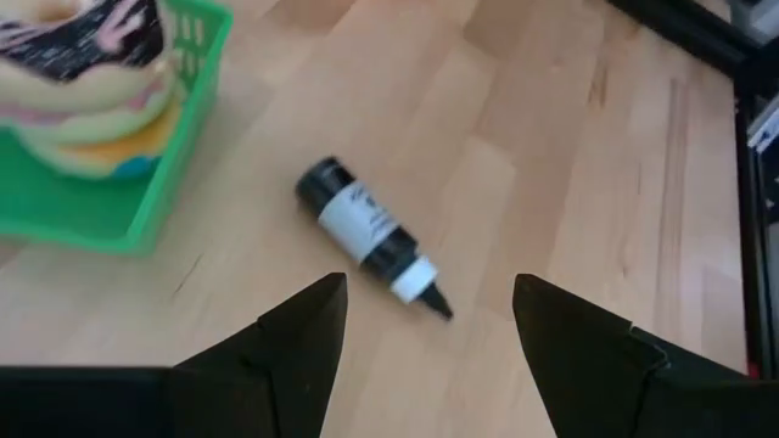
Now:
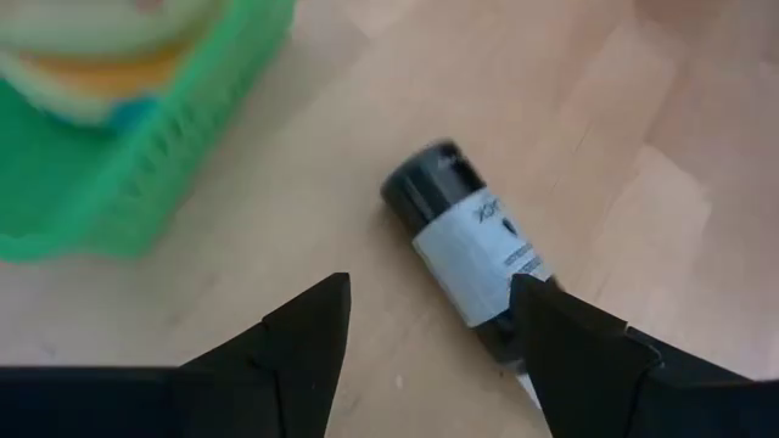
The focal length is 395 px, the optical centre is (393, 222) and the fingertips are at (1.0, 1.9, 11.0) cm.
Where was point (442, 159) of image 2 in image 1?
[327, 168]
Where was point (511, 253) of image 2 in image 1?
[372, 217]
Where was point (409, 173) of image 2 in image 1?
[309, 178]
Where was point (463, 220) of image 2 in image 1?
[342, 202]
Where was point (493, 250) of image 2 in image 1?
[361, 216]
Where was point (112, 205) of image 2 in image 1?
[146, 222]
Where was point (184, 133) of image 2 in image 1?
[173, 172]
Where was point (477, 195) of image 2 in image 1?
[350, 186]
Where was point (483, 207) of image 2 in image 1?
[354, 192]
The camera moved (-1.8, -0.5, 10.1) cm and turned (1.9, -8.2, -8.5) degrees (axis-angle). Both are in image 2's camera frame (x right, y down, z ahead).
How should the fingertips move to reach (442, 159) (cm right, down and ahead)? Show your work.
Match in image 1: (327, 168)
Lens distortion: small
Without the rotation = (327, 168) rotated by (-1.9, 8.2, 8.5) degrees = (392, 177)
Disparity in x = 392 − 442 = -50 px
Pixels from centre = 392 − 393 = -1 px
Depth = (focal length × move right − pixels from centre × move ahead) ÷ disparity = (395 × (-1.8) − (-1) × 10.1) ÷ (-50) = (-711 − (-10.1)) ÷ (-50) = -700.9 ÷ (-50) = 14.0 cm
Right of the camera = (x − centre x) × depth ÷ focal length = (442 − 393) × 14.0 ÷ 395 = 1.7 cm
Down from the camera = (y − centre y) × depth ÷ focal length = (159 − 222) × 14.0 ÷ 395 = -2.2 cm
From the fingertips = (right, down, depth) − fingertips = (1.7, -2.2, 14.0) − (1.0, 1.9, 11.0) = (0.7, -4.1, 3.0) cm
If I closed now, would that point be between the fingertips? no
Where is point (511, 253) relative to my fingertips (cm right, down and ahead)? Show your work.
Match in image 1: (372, 217)
Lens distortion: small
Without the rotation = (372, 217) rotated by (-1.9, 8.2, 8.5) degrees = (428, 231)
Disparity in x = 428 − 511 = -83 px
Pixels from centre = 428 − 393 = 35 px
Depth = (focal length × move right − pixels from centre × move ahead) ÷ disparity = (395 × (-1.8) − 35 × 10.1) ÷ (-83) = (-711 − 353.5) ÷ (-83) = -1064.5 ÷ (-83) = 12.8 cm
Right of the camera = (x − centre x) × depth ÷ focal length = (511 − 393) × 12.8 ÷ 395 = 3.8 cm
Down from the camera = (y − centre y) × depth ÷ focal length = (253 − 222) × 12.8 ÷ 395 = 1.0 cm
From the fingertips = (right, down, depth) − fingertips = (3.8, 1.0, 12.8) − (1.0, 1.9, 11.0) = (2.8, -0.9, 1.8) cm
If I closed now, would that point be between the fingertips? no
